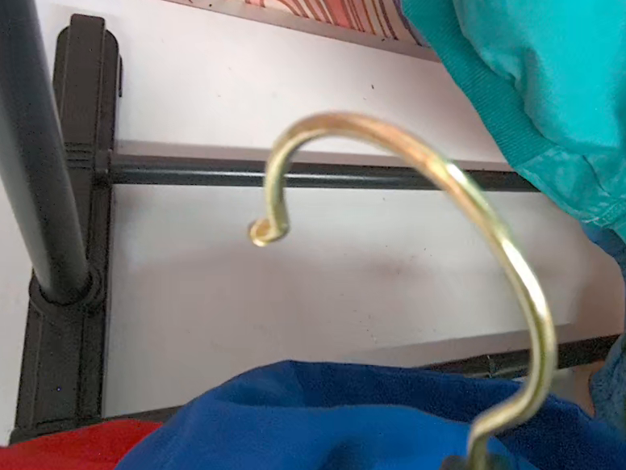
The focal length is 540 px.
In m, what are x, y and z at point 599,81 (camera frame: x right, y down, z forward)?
(0.121, -0.061, 0.206)

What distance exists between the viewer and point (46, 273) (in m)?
0.32

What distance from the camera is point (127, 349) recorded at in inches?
15.23

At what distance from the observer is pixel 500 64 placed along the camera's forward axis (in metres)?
0.23

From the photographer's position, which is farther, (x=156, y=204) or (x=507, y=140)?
(x=156, y=204)

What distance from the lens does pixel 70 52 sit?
1.389 feet

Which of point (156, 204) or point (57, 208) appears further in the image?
point (156, 204)

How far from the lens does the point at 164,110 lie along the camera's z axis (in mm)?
466

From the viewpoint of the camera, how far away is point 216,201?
43.8 centimetres

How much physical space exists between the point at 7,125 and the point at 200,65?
0.965ft

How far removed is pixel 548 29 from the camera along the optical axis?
194mm

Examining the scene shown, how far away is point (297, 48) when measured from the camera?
0.53 m

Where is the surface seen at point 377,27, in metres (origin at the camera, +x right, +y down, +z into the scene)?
(0.071, -0.212, 0.577)

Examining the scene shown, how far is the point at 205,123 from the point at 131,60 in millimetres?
74

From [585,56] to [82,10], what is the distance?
421 mm

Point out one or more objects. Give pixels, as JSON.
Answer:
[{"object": "brass hanger hook", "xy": [532, 286]}]

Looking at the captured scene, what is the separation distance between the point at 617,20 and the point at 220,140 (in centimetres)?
33.7
